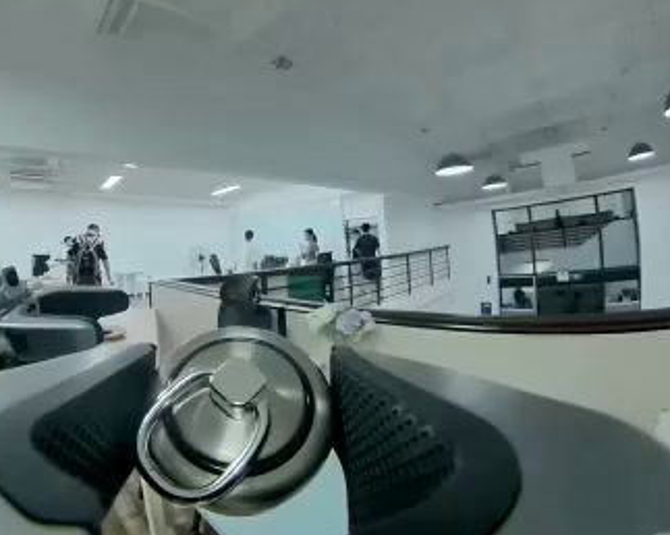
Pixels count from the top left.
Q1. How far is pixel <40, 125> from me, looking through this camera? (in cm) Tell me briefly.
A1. In camera coordinates, pixel <40, 125> has a depth of 155.2 cm.

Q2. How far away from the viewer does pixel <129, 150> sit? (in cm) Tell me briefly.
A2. The estimated depth of pixel <129, 150> from the camera is 220.5 cm.

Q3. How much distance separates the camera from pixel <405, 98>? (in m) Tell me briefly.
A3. Pixel <405, 98> has a depth from the camera of 4.109 m.

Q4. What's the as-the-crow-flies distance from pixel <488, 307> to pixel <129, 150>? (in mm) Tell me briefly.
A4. The distance of pixel <488, 307> from pixel <129, 150> is about 7045 mm.

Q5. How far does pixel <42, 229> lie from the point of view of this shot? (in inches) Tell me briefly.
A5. Measured from the camera, pixel <42, 229> is 147.4 in away.

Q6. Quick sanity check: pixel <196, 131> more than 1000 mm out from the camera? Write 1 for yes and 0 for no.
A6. 1

